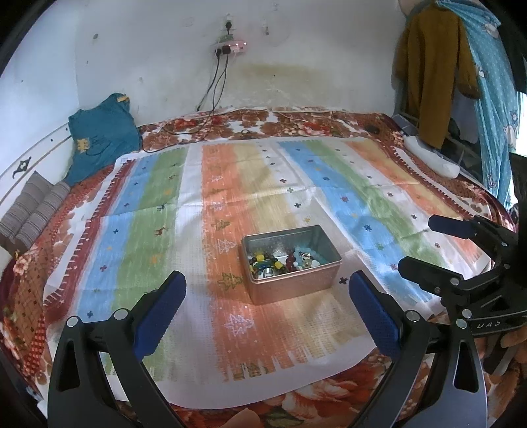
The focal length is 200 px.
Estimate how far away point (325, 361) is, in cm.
20.2
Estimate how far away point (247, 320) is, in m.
0.271
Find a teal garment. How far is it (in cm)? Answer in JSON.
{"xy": [105, 132], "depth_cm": 69.2}
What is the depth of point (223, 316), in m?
0.272
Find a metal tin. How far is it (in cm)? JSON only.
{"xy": [280, 287], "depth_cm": 27.7}
